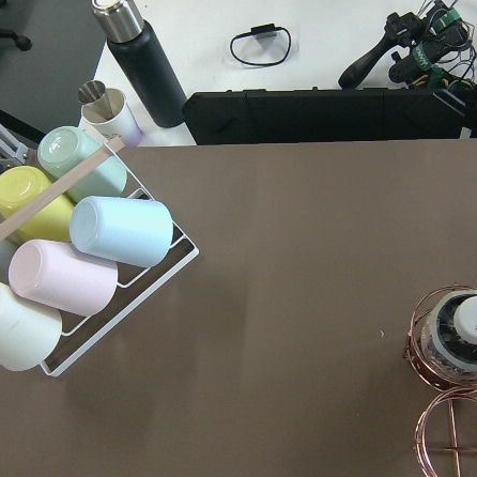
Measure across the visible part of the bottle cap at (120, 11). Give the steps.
Physical size ~ 5.5 cm
Edge pixels: (99, 23), (134, 4)
Apparent size = sqrt((134 - 99)**2 + (23 - 4)**2) = 40 px
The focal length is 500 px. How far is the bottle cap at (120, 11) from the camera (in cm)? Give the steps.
Distance = focal length * physical size / apparent size = 500 * 5.5 / 40 = 68.8 cm
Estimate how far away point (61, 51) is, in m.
2.090
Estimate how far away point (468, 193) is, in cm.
61.0
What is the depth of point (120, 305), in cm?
61.2
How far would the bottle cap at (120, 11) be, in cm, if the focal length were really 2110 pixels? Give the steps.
Distance = focal length * physical size / apparent size = 2110 * 5.5 / 40 = 290.1 cm
